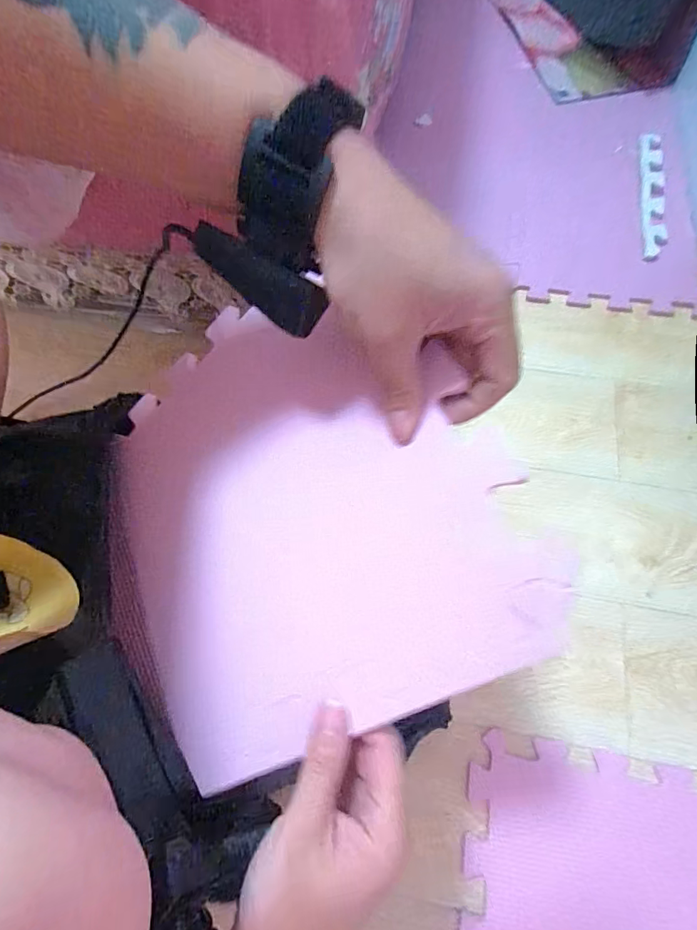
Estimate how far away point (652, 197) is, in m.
0.704
